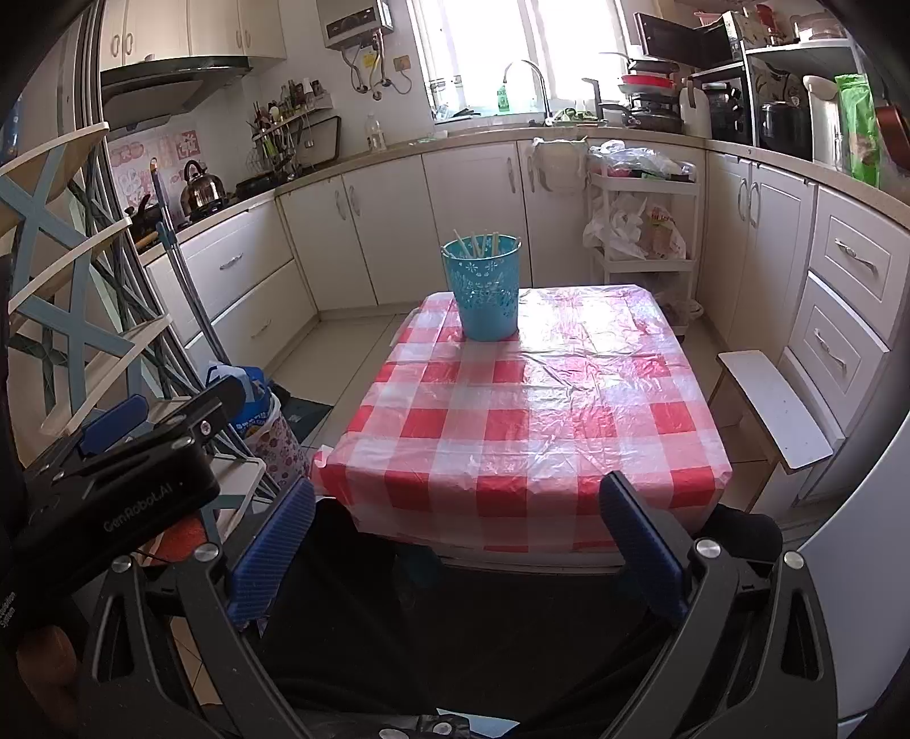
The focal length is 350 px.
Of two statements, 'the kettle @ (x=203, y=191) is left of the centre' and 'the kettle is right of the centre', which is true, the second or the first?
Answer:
the first
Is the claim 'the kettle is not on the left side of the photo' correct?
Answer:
no
